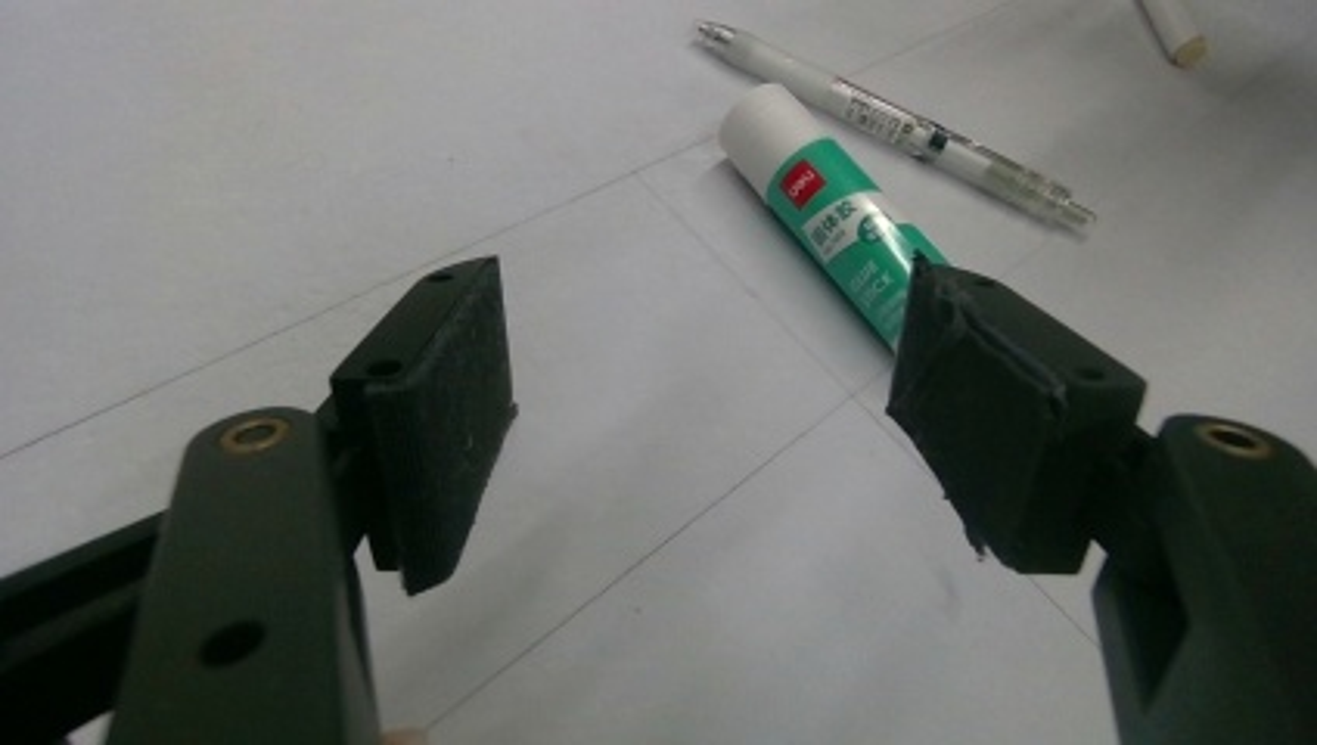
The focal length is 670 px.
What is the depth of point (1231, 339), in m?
0.21
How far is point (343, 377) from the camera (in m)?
0.07
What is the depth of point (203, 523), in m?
0.06
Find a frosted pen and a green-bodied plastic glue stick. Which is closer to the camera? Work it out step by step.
Frosted pen: pixel (945, 147), depth ≈ 22.0 cm
Green-bodied plastic glue stick: pixel (824, 197), depth ≈ 17.7 cm
Compare the depths: 17.7 < 22.0
Closer: green-bodied plastic glue stick
